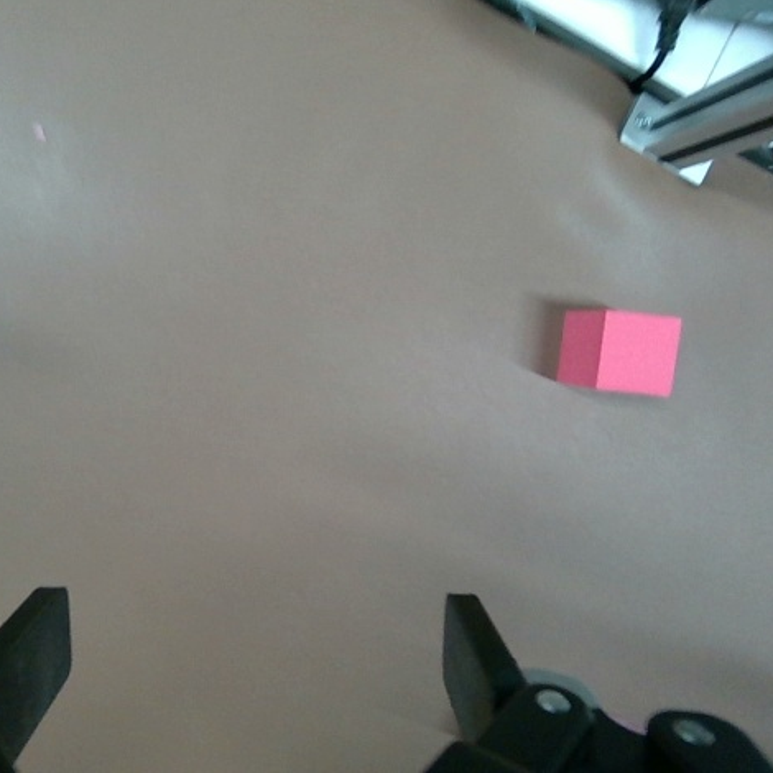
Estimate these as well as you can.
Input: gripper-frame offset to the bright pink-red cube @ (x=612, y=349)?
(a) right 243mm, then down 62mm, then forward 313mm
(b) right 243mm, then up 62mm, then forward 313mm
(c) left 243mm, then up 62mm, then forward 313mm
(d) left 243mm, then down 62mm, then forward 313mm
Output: (b) right 243mm, then up 62mm, then forward 313mm
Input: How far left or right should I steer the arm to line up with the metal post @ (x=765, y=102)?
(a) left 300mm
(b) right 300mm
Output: (b) right 300mm
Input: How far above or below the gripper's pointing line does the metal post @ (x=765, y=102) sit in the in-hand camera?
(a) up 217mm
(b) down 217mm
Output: (a) up 217mm
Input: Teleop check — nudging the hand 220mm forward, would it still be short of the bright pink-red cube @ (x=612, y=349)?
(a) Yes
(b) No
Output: (a) Yes
